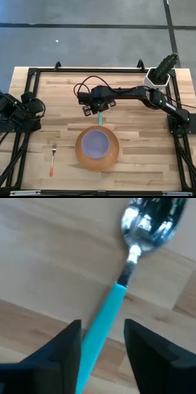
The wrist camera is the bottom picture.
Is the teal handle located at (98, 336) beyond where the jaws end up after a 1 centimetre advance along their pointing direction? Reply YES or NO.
YES
